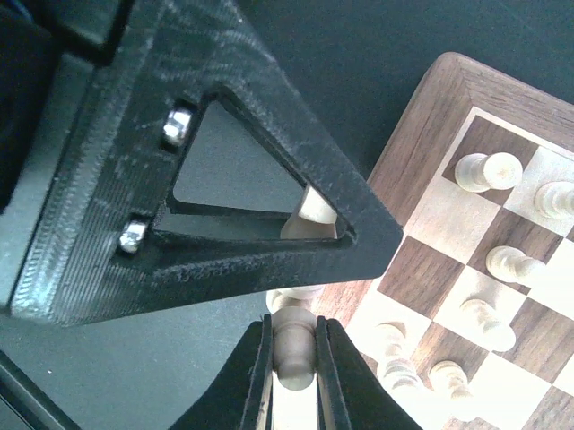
[INFO] the pale pawn at pixel [479, 172] distance from the board at pixel [467, 107]: 4 centimeters
[INFO] closest to lens, the pale pawn at pixel [479, 172] or the board at pixel [467, 107]: The pale pawn
